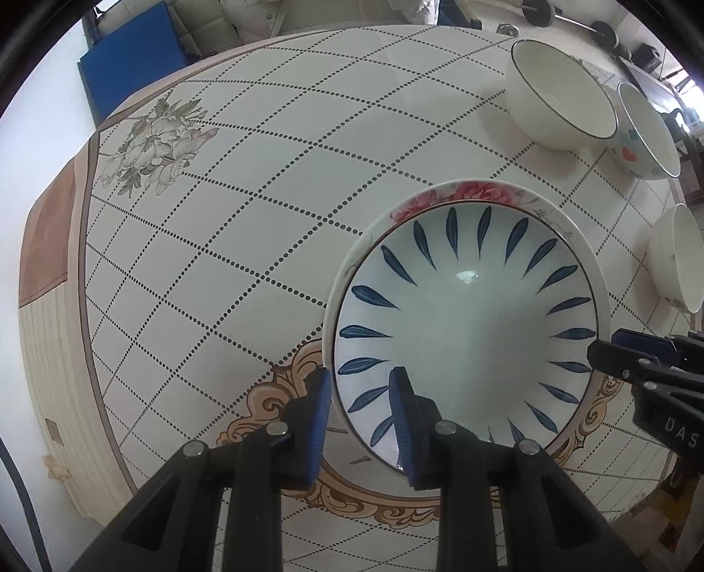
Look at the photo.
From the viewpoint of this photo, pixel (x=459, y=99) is 0.195 m away.
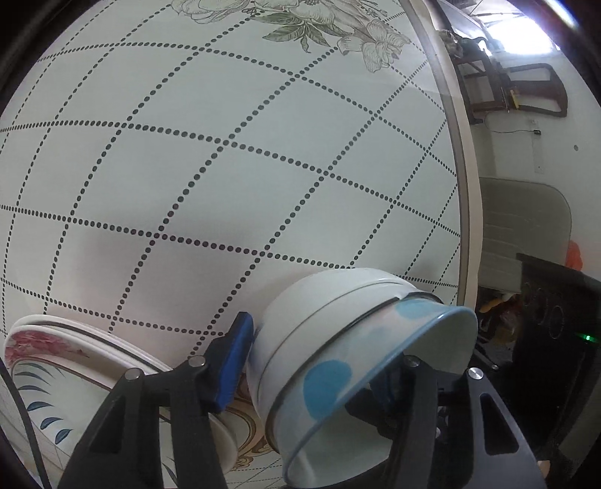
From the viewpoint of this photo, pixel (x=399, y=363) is 0.075 m away.
